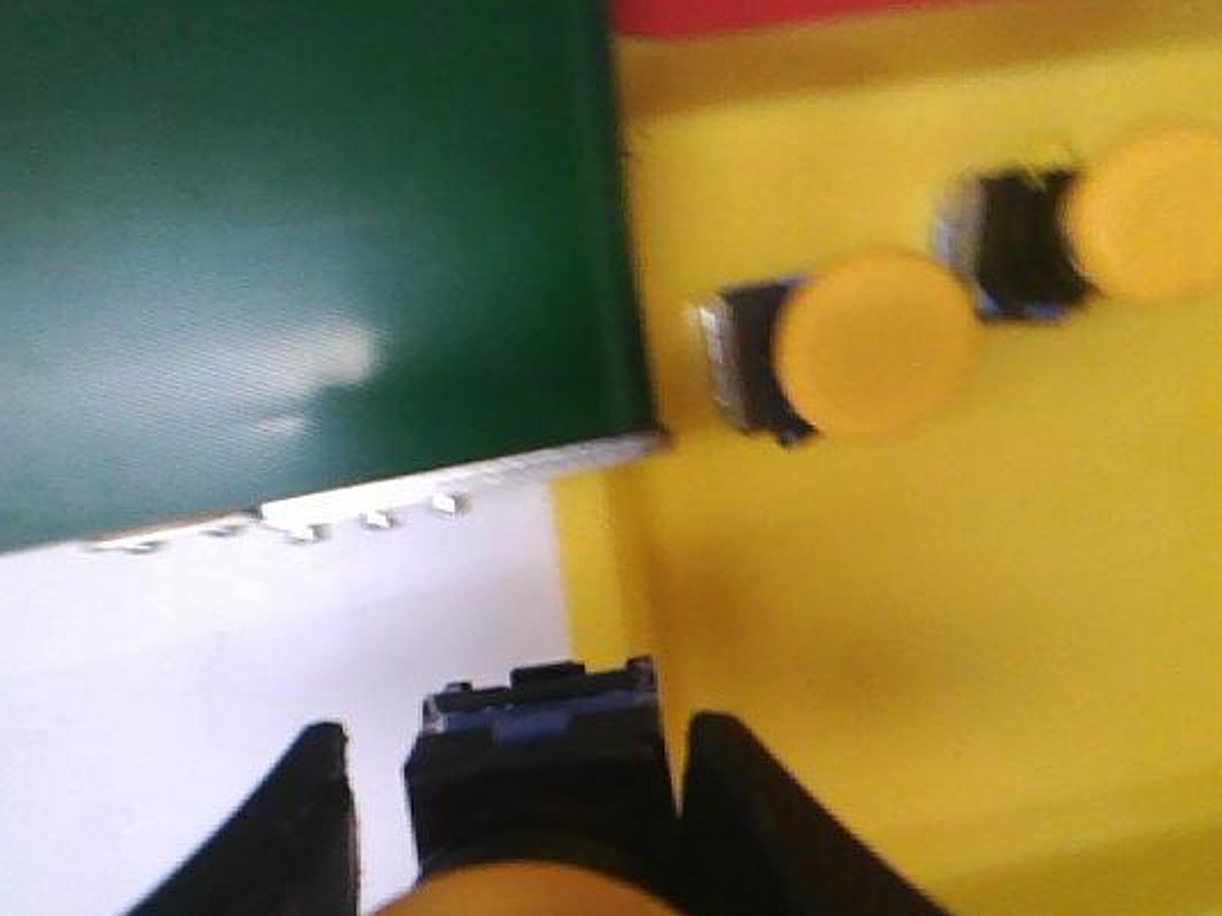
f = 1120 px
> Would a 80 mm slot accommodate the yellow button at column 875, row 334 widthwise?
yep
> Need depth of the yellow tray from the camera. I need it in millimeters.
Somewhere near 304 mm.
